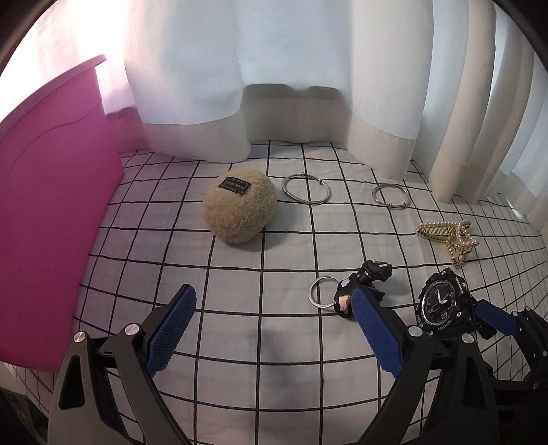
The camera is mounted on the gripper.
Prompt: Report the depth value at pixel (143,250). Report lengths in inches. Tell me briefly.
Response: The camera sees pixel (143,250) at a depth of 7.3 inches.

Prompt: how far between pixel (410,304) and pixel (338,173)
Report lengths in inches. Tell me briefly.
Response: distance from pixel (410,304) to pixel (338,173) is roughly 7.0 inches

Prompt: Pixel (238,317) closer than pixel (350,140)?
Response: yes

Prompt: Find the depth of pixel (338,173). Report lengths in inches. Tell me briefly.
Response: Pixel (338,173) appears at a camera distance of 10.0 inches.

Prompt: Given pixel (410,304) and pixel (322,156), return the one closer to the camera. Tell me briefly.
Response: Out of pixel (410,304) and pixel (322,156), closest to the camera is pixel (410,304).

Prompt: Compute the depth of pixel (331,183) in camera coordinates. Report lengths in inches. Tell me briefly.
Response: Pixel (331,183) appears at a camera distance of 9.5 inches.

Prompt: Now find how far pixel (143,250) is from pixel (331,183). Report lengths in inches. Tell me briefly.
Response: The segment joining pixel (331,183) and pixel (143,250) has a length of 8.8 inches.

